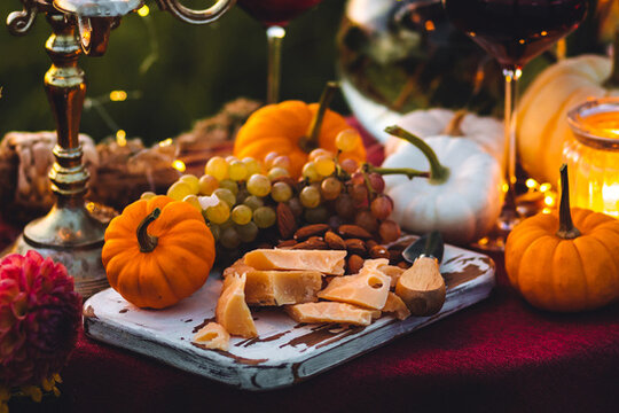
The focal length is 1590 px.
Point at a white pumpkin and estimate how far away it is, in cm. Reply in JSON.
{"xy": [581, 90], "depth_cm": 124.1}
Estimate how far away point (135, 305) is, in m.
1.011
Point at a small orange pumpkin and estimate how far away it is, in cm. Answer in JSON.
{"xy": [571, 257], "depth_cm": 102.1}
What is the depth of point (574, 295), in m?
1.026
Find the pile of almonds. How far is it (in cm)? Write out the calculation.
Position in the image: (344, 242)
Edges: (281, 241), (408, 264)
Size in pixels = sqrt((408 - 281)^2 + (264 - 241)^2) = 129 px
Real size: about 8.6 cm
Distance from the camera = focal length * real size / size in pixels = 1590 * 8.6 / 129 = 106.0 cm
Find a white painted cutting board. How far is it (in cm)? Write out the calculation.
Position in the image: (274, 328)
Edges: (95, 339), (487, 294)
Size in pixels = sqrt((487 - 95)^2 + (339 - 294)^2) = 395 px
Real size: about 24.2 cm
Distance from the camera = focal length * real size / size in pixels = 1590 * 24.2 / 395 = 97.4 cm
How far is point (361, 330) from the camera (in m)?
0.975
